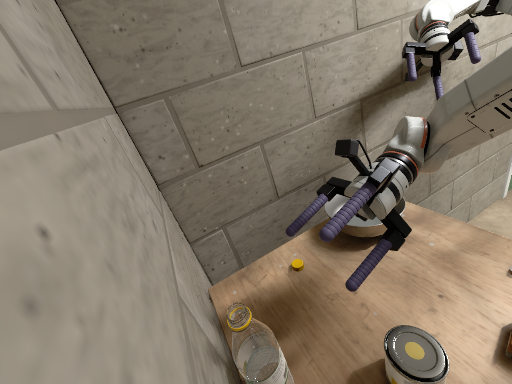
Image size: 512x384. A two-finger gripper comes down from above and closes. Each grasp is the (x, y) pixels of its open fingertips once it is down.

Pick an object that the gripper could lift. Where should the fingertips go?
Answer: [[287, 269], [308, 264]]

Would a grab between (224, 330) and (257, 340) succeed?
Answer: Yes

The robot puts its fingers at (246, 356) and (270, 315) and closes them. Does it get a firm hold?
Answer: No

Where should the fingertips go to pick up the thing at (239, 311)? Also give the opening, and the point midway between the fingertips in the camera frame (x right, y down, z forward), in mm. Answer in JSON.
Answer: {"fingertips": [[225, 340], [261, 314]], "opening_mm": 54, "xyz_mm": [-15, 174, 298]}

